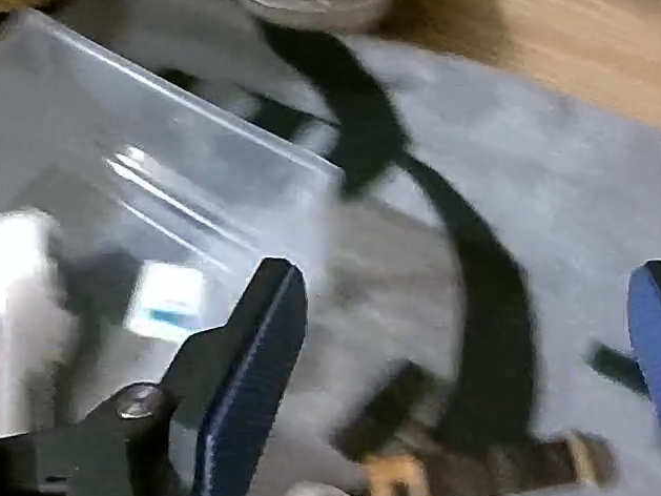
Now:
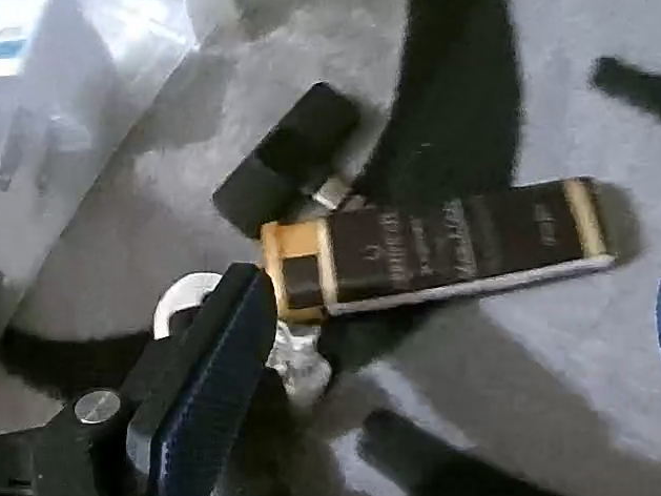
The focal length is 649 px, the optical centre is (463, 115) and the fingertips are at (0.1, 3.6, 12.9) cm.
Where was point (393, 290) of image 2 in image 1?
out of view
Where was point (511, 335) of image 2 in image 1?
out of view
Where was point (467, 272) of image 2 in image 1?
[505, 489]
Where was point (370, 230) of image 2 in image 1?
[441, 465]
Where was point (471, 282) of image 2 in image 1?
out of view
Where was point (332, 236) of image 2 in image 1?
[416, 468]
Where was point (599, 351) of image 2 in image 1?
out of view
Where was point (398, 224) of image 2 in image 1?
[460, 461]
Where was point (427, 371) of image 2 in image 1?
out of view
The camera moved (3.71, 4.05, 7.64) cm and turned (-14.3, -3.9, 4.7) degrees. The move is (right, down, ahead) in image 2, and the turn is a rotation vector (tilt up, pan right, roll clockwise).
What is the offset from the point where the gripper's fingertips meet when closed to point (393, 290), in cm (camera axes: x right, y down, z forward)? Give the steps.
Same point in image 1: out of view, so can't triangulate
Depth by eye ≈ 13.8 cm
Right of the camera = (x − centre x) × depth ÷ focal length = (393 − 463) × 13.8 ÷ 649 = -1.5 cm
Down from the camera = (y − centre y) × depth ÷ focal length = (290 − 115) × 13.8 ÷ 649 = 3.7 cm
Offset = (right, down, depth) − fingertips = (-1.5, 3.7, 13.8) − (0.1, 3.6, 12.9) = (-1.6, 0.1, 0.9) cm
If I closed now, would that point be between the fingertips? maybe
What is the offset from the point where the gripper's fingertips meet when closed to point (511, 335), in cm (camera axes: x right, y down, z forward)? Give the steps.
Same point in image 1: out of view, so can't triangulate
Depth by eye ≈ 14.2 cm
Right of the camera ≈ 1.1 cm
Down from the camera ≈ 5.0 cm
Offset = (right, down, depth) − fingertips = (1.1, 5.0, 14.2) − (0.1, 3.6, 12.9) = (1.0, 1.4, 1.3) cm
If I closed now, would that point be between the fingertips? maybe
